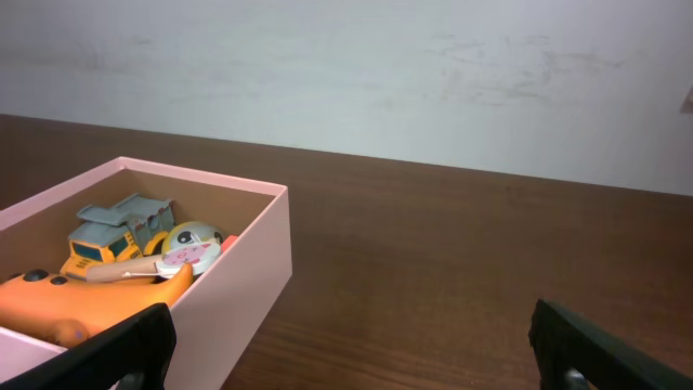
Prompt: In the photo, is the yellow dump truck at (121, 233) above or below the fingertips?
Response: above

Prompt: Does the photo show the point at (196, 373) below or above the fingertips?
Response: below

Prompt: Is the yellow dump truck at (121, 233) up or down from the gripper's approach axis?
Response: down

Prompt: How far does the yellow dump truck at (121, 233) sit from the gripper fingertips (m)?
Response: 0.283

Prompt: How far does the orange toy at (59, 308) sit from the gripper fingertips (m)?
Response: 0.239

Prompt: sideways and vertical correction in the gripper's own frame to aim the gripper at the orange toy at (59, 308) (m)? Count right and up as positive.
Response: -0.191, -0.095

